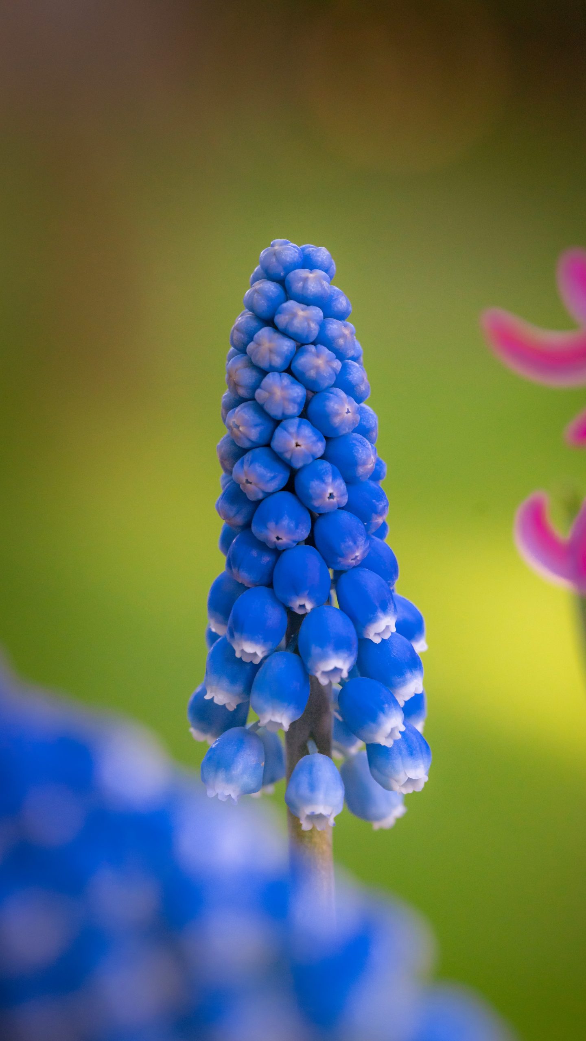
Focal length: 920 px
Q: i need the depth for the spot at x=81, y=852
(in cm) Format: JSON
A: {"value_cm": 3.6}
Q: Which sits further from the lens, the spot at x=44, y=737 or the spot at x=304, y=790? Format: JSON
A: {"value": "spot at x=304, y=790"}
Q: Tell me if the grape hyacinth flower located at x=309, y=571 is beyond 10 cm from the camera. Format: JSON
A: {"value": false}
